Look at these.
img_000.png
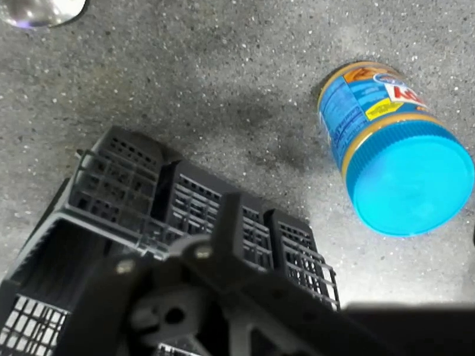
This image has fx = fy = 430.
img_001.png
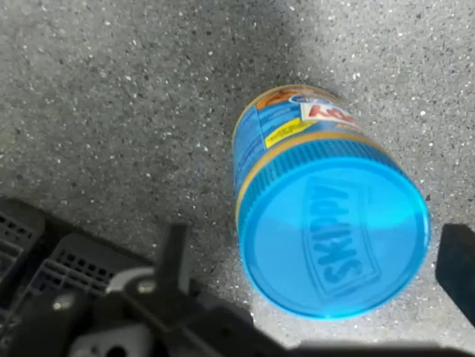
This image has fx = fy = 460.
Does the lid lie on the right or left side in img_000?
Right.
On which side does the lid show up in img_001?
Right.
